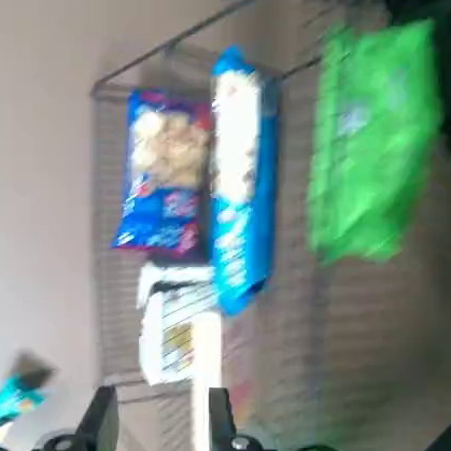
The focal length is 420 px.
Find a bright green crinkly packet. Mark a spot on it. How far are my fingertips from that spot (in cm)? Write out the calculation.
Where the fingertips would meet: pixel (164, 406), depth ≈ 15.6 cm
Bright green crinkly packet: pixel (378, 112), depth ≈ 20.5 cm
Ahead = object depth − fingertip depth = 20.5 − 15.6 = 4.9 cm
Right of the fingertips ≈ 10.3 cm
Down from the fingertips ≈ -12.8 cm
Straight-line distance = √(ahead² + right² + down²) = √(4.9² + 10.3² + (-12.8)²) = 17.1 cm
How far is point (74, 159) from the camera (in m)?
0.527
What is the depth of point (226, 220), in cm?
38.8
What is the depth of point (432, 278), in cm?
73.9
